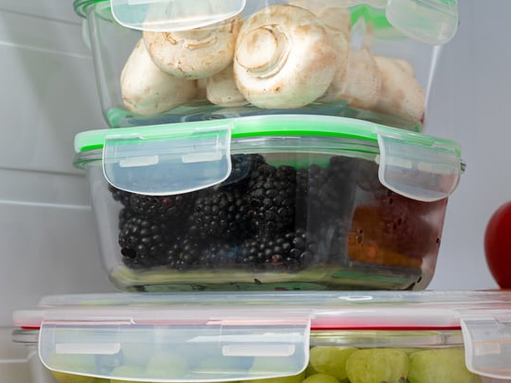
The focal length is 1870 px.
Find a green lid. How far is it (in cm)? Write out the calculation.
Pixel: (266, 135)
Edge pixels: (77, 152), (458, 154)
Size in the image = √((458 − 77)² + (154 − 152)²) = 381 px
Physical size ≈ 16.0 cm
Depth = focal length × physical size / size in the image = 1870 × 16.0 / 381 = 78.5 cm
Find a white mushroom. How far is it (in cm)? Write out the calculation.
Pixel: (289, 55)
Edge pixels: (237, 84), (349, 22)
Size in the image = √((349 − 237)² + (84 − 22)²) = 128 px
Physical size ≈ 5.3 cm
Depth = focal length × physical size / size in the image = 1870 × 5.3 / 128 = 77.4 cm
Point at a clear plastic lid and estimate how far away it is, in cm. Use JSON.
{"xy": [275, 330], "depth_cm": 74.2}
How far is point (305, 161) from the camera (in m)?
0.768
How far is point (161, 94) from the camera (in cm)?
80.3
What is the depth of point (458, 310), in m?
0.746
